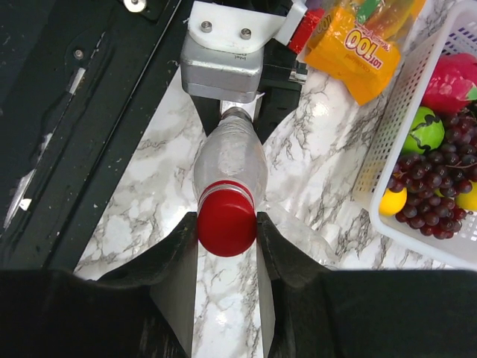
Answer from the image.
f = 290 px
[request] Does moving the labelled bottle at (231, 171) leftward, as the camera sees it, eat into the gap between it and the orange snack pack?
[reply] no
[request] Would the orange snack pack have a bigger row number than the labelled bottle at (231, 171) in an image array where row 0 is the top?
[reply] no
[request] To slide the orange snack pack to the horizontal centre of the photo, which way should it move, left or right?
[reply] left
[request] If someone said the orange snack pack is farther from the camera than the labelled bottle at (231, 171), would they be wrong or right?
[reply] right
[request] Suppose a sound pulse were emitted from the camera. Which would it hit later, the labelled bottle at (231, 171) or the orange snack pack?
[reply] the orange snack pack
